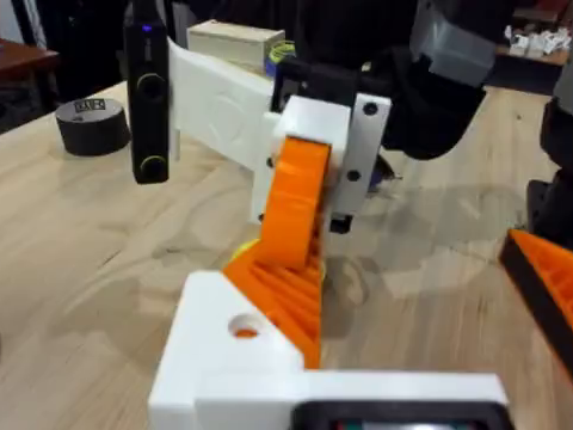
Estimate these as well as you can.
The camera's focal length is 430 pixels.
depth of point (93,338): 35 centimetres
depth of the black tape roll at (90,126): 57 centimetres
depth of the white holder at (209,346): 13 centimetres
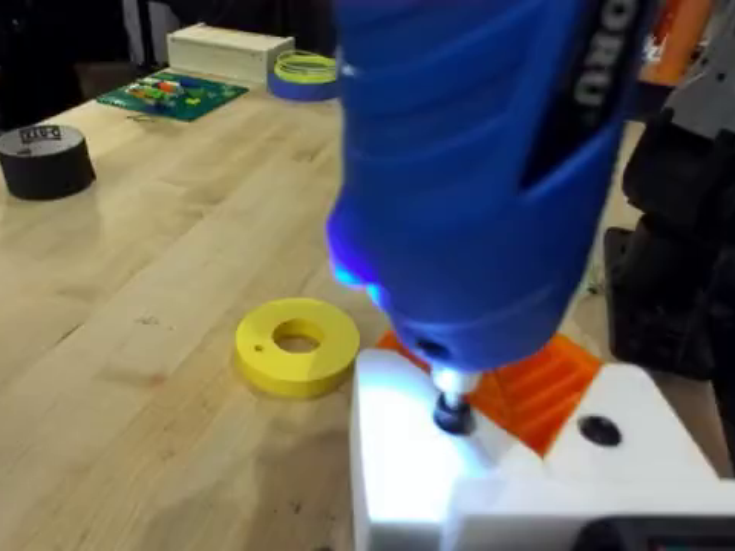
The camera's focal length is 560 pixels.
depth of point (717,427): 38 centimetres
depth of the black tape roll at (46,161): 53 centimetres
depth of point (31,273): 45 centimetres
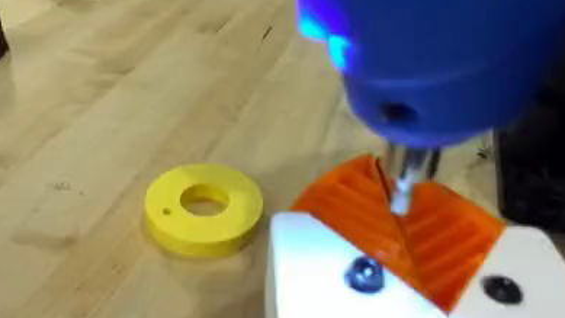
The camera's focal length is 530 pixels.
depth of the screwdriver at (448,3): 8 centimetres
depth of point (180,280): 35 centimetres
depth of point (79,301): 33 centimetres
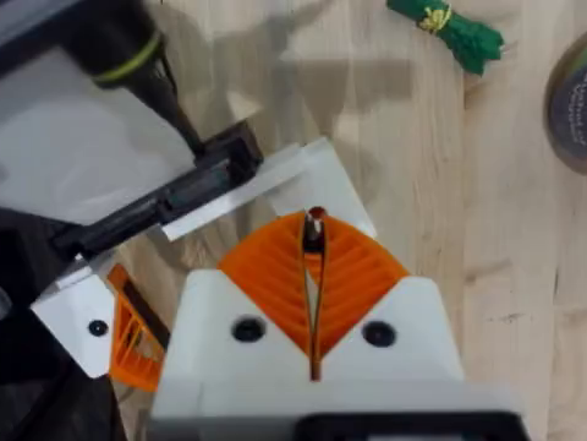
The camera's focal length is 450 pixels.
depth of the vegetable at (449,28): 35 centimetres
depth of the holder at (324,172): 21 centimetres
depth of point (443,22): 35 centimetres
